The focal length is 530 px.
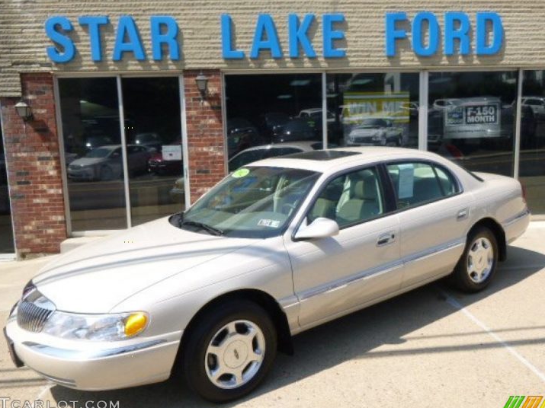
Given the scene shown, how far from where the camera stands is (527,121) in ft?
28.7

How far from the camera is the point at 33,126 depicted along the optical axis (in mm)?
7737

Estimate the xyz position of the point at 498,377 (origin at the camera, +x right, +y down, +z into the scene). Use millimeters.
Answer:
(1603, 1233, 3747)

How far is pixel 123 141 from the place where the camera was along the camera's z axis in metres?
8.09

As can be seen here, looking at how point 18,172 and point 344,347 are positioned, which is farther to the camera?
point 18,172

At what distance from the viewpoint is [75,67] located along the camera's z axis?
7739 mm

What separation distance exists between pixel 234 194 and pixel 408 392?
214cm

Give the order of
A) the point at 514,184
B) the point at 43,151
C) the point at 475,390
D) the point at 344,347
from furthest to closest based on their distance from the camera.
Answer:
the point at 43,151 > the point at 514,184 > the point at 344,347 > the point at 475,390

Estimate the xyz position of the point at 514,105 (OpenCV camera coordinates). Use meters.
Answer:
(3.98, -1.62, 8.68)

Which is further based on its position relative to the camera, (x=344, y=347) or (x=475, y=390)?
(x=344, y=347)

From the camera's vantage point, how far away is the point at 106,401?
3.66 meters

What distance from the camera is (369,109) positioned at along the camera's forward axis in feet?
27.8

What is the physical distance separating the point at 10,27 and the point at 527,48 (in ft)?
25.6

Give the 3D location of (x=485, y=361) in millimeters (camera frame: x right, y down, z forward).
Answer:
(1607, 1189, 4001)

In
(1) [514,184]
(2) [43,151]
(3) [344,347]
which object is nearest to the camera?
(3) [344,347]

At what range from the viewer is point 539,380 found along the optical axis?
3702 millimetres

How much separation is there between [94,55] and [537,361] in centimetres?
676

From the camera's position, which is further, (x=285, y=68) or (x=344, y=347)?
(x=285, y=68)

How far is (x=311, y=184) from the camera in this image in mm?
4232

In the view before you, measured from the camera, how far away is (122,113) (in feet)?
26.3

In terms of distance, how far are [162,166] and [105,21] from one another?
2235 millimetres

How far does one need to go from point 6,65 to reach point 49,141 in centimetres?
122

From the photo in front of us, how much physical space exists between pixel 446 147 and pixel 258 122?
3.14 meters
